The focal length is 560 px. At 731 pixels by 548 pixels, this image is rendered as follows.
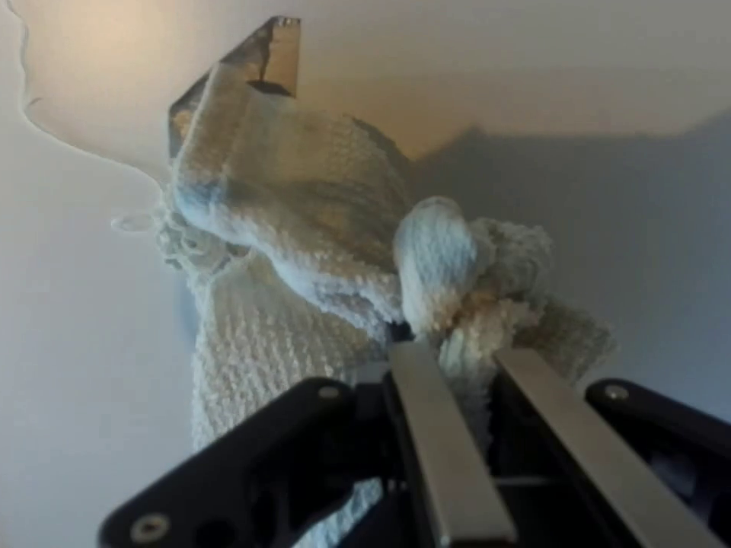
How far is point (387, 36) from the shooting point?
0.204 metres

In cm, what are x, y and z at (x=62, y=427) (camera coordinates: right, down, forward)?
(-14.2, 7.2, 25.5)

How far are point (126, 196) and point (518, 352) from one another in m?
0.169

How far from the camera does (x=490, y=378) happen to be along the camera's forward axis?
0.124 meters

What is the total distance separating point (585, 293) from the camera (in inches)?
9.27

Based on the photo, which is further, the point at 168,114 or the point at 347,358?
the point at 168,114

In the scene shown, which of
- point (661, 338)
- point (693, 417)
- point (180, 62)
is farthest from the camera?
point (661, 338)

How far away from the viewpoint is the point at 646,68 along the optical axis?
21.1cm

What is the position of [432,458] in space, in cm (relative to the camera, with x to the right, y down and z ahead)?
(1.0, 2.8, 8.6)

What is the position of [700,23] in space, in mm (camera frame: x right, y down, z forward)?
(118, -89, 206)

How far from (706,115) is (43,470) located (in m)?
0.325

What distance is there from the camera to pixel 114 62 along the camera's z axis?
7.98 inches

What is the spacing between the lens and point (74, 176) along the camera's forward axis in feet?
0.715

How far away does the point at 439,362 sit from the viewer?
0.130m

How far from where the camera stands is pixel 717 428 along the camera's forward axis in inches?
3.88

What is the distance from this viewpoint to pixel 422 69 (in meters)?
0.208

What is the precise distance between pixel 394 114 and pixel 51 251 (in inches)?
6.01

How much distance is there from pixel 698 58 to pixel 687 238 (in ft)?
0.223

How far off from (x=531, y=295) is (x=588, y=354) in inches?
0.94

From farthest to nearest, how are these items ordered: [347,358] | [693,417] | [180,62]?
1. [180,62]
2. [347,358]
3. [693,417]

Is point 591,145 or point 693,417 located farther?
point 591,145

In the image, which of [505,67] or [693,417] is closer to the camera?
[693,417]

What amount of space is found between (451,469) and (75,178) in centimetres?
19.8
